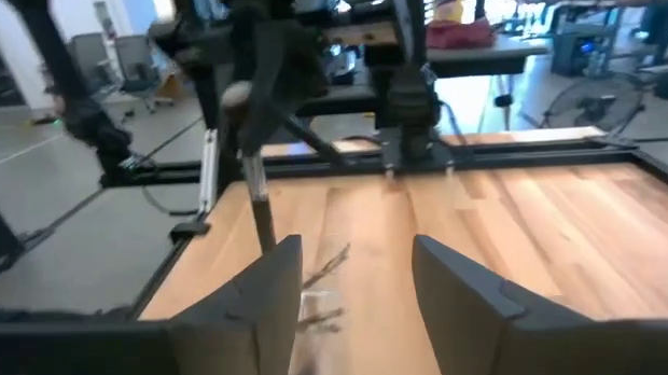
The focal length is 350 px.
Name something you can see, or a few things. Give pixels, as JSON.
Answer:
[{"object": "handle", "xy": [263, 210]}]

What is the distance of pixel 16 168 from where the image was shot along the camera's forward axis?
322.1 cm

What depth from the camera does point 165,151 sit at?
3249 mm

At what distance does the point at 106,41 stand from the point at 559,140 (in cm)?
453.7

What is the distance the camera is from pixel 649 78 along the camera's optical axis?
3214 millimetres

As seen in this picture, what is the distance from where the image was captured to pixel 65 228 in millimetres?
2192

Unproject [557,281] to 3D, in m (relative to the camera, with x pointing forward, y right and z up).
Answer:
(0.388, 0.247, -0.104)

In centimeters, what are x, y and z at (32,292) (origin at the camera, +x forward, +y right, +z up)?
(168.7, -149.7, -52.2)

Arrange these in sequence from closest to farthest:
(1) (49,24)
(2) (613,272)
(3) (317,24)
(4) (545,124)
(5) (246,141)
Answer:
(5) (246,141)
(3) (317,24)
(2) (613,272)
(1) (49,24)
(4) (545,124)

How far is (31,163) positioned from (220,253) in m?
3.973

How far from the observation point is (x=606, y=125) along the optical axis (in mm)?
2314

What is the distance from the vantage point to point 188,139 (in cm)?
348.6

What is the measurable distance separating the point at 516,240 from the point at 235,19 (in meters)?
0.416

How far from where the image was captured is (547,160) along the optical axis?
0.622 meters

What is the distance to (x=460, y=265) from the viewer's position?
0.083 m

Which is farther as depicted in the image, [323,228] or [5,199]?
[5,199]

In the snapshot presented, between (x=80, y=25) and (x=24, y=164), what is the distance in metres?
1.658

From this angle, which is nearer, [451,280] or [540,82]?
[451,280]
